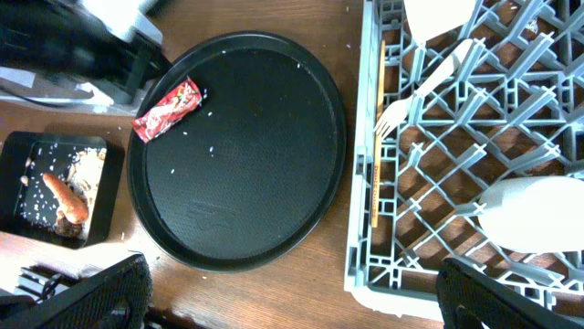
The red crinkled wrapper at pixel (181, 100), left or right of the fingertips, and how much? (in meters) left by 0.176
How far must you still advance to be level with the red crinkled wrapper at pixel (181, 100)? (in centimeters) 40.0
